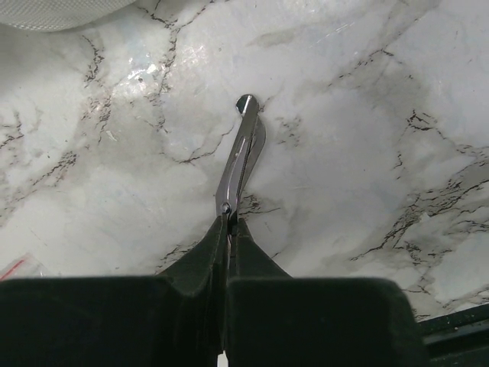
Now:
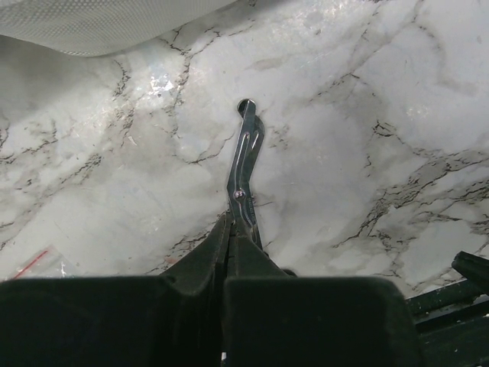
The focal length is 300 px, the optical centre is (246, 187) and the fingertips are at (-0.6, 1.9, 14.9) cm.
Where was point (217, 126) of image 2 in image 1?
[212, 118]
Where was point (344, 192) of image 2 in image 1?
[368, 197]
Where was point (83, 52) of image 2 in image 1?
[38, 26]
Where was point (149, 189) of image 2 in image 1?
[134, 192]
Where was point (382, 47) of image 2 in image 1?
[426, 13]
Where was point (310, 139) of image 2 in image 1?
[328, 134]
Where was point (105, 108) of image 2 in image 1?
[76, 96]
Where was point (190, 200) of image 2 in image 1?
[183, 205]
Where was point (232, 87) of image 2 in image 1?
[230, 69]
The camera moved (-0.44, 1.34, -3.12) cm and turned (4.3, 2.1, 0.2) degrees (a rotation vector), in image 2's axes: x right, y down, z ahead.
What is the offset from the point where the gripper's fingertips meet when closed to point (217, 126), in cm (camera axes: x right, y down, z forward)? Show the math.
Match in image 1: (212, 118)
Lens distortion: small
Without the rotation = (212, 118) rotated by (-4.3, -2.1, -0.2) degrees = (201, 141)
Disparity in x = 201 - 217 = -16 px
Pixels from centre = 201 - 246 = -45 px
Depth = (focal length · move right - pixels from centre · move ahead) / disparity = (300 · (-0.44) - (-45) · (-3.12)) / (-16) = (-132 - 140.4) / (-16) = -272.4 / (-16) = 17.0 cm
Right of the camera = (x - centre x) · depth / focal length = (217 - 246) · 17.0 / 300 = -1.6 cm
Down from the camera = (y - centre y) · depth / focal length = (126 - 187) · 17.0 / 300 = -3.5 cm
From the fingertips = (right, down, depth) - fingertips = (-1.6, -3.5, 17.0) - (-0.6, 1.9, 14.9) = (-1.0, -5.4, 2.1) cm
Would closing now pinch that exact spot? no
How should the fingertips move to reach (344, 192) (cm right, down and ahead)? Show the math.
Match in image 1: (368, 197)
Lens distortion: small
Without the rotation = (368, 197) rotated by (-4.3, -2.1, -0.2) degrees = (356, 219)
Disparity in y = 219 - 192 = 27 px
Pixels from centre = 219 - 187 = 32 px
Depth = (focal length · move down - pixels from centre · move ahead) / disparity = (300 · 1.34 - 32 · (-3.12)) / 27 = (402 - (-99.84)) / 27 = 501.84 / 27 = 18.6 cm
Right of the camera = (x - centre x) · depth / focal length = (344 - 246) · 18.6 / 300 = 6.1 cm
Down from the camera = (y - centre y) · depth / focal length = (192 - 187) · 18.6 / 300 = 0.3 cm
From the fingertips = (right, down, depth) - fingertips = (6.1, 0.3, 18.6) - (-0.6, 1.9, 14.9) = (6.7, -1.6, 3.7) cm
Would closing now pinch that exact spot? no
